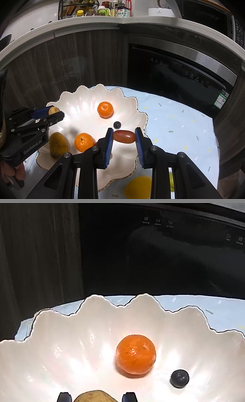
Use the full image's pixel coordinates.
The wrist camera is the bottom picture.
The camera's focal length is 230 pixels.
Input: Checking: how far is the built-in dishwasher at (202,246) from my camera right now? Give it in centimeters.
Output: Its depth is about 48.1 centimeters.
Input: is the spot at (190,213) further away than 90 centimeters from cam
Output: nope
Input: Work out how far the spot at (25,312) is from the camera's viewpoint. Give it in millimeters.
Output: Looks like 489 millimeters.
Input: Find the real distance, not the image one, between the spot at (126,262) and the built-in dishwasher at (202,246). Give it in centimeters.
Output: roughly 19.3 centimeters
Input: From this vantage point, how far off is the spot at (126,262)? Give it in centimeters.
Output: I'd estimate 56.8 centimeters.
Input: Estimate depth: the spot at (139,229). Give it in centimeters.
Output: It's about 51.1 centimeters away.
